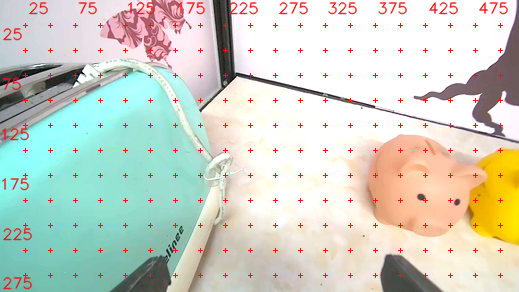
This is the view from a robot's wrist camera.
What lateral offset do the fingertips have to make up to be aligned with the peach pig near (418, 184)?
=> right 15.9 centimeters
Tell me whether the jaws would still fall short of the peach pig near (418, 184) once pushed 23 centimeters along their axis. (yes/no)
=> no
